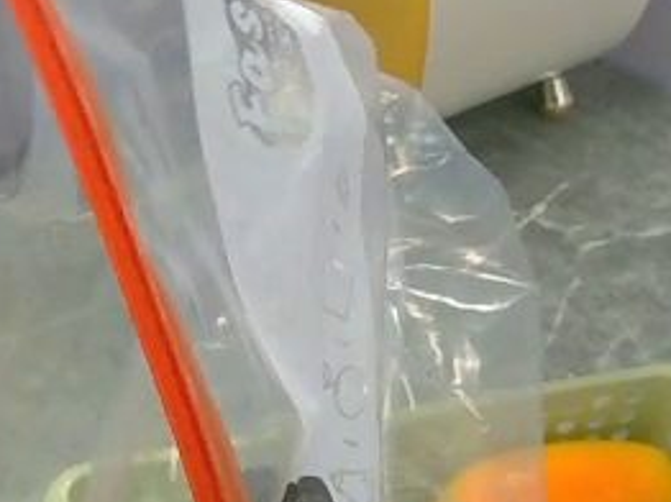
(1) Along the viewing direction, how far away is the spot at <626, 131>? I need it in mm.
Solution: 685mm
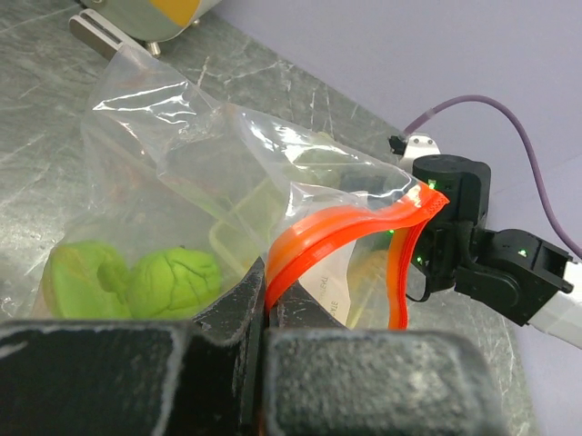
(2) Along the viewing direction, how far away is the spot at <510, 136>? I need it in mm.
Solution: 856mm
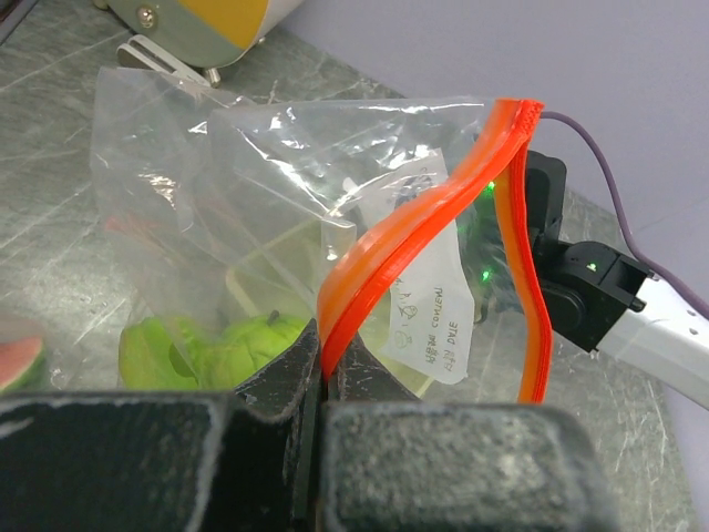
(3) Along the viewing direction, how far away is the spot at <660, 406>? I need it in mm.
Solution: 773mm
